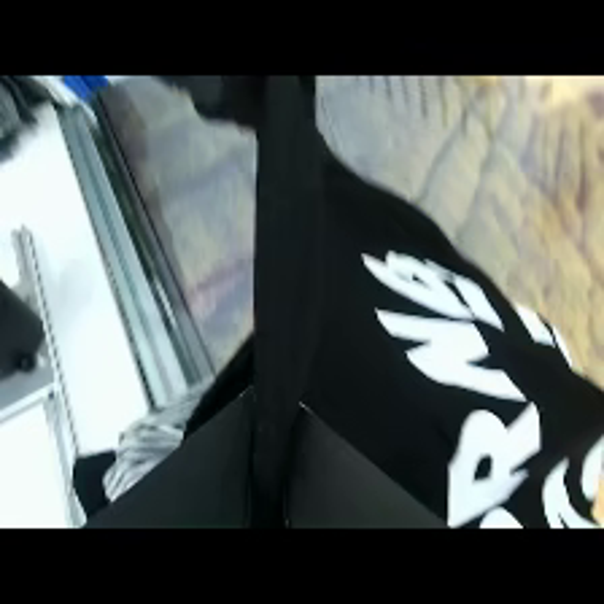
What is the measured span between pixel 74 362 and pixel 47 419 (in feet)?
0.242

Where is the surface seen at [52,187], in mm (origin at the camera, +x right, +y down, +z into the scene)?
(-307, -214, 905)

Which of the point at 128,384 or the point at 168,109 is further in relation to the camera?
the point at 168,109

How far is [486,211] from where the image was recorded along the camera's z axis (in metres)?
0.638

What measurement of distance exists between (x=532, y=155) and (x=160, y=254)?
0.431m

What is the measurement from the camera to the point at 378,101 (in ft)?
2.636

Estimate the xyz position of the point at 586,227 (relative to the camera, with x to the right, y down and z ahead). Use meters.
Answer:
(0.306, -0.100, 0.587)

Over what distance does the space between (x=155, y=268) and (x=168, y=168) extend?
0.189 meters

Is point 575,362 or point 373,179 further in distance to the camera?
point 373,179

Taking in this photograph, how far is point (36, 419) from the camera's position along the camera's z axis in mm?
635

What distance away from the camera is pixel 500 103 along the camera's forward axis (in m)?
0.732

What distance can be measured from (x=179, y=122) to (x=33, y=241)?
275 mm

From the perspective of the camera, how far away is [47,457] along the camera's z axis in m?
0.603

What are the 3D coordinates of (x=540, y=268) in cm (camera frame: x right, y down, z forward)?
(25.9, -6.1, 57.7)

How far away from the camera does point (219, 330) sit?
64.4 centimetres

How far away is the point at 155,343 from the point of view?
0.660 meters

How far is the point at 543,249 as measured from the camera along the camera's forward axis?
58.8 centimetres

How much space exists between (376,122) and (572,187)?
0.259 m

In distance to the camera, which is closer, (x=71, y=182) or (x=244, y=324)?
(x=244, y=324)

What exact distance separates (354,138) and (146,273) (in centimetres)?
30.6

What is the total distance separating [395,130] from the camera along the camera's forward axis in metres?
0.758
